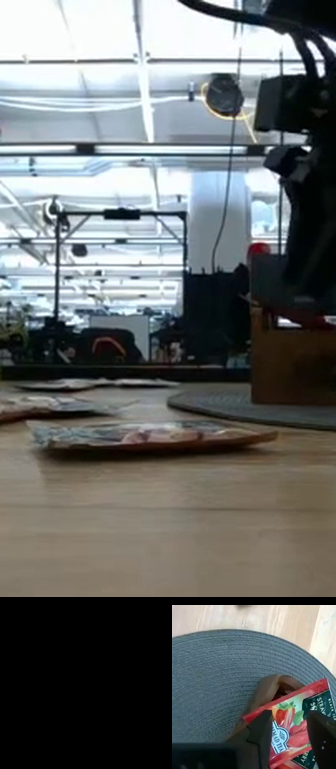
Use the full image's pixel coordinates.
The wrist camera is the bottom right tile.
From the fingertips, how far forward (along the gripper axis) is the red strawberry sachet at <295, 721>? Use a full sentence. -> In the gripper's forward direction, the gap from the tips to the red strawberry sachet at <295, 721> measures 1.2 centimetres.
